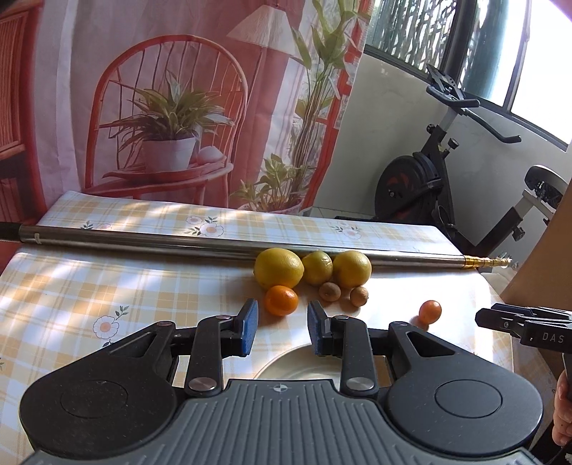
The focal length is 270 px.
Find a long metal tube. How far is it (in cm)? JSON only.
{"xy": [94, 239], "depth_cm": 30.6}
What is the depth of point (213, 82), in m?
0.544
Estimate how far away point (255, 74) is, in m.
0.604
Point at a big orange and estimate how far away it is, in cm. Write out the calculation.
Pixel: (281, 300)
Edges: (265, 295), (297, 306)
Size in the image = sqrt((297 - 265)**2 + (306 - 295)**2) = 34 px
Real size ~ 3.9 cm
Distance = focal length * real size / size in the image = 270 * 3.9 / 34 = 31.0 cm
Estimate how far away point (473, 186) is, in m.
1.108
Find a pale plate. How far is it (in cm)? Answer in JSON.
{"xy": [299, 363], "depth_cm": 24.9}
